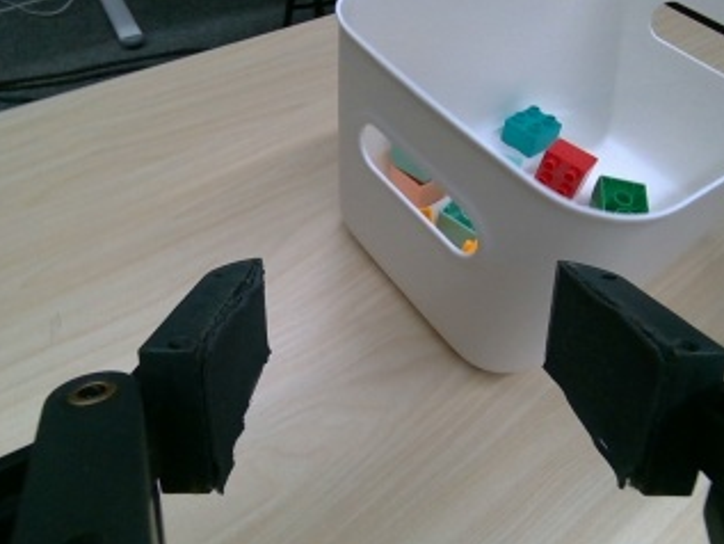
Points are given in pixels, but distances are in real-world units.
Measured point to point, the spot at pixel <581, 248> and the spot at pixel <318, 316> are 16.8 centimetres apart.
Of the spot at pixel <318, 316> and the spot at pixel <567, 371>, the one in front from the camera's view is the spot at pixel <567, 371>.
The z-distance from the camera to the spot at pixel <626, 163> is 39.0 centimetres.
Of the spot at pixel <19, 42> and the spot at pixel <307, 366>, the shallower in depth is the spot at pixel <307, 366>.
